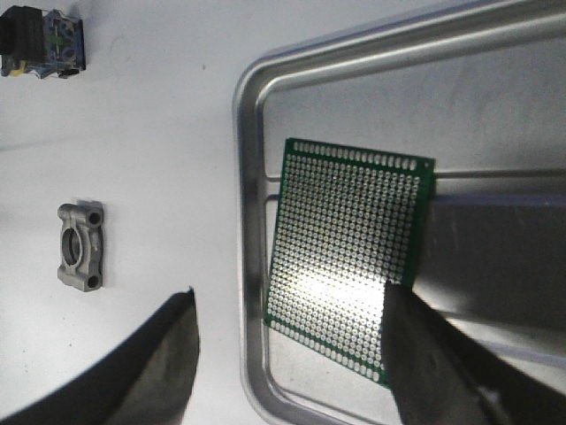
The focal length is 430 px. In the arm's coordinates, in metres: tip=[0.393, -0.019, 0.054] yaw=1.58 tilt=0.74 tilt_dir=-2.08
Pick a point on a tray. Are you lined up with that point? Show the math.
Tray: pixel (461, 88)
Where the gripper would land, going straight down: (374, 290)
Error right in the picture ≈ 0.030 m
Error up in the picture ≈ 0.066 m
Picture right, in the arm's axes = (cos(yaw), sin(yaw)) = (cos(1.58), sin(1.58)) = (-0.009, 1.000)
Picture up, in the arm's axes = (-sin(yaw), cos(yaw)) = (-1.000, -0.009)
Move = error right * picture right + error up * picture up = 0.030 * (-0.009, 1.000) + 0.066 * (-1.000, -0.009) = (-0.066, 0.029) m
Goal = tip + move = (0.393, -0.019) + (-0.066, 0.029) = (0.327, 0.010) m
Length of the move = sqrt((-0.066)^2 + 0.029^2) = 0.072 m
Lined up (within 0.02 m)? 0.072 >= 0.02, so no
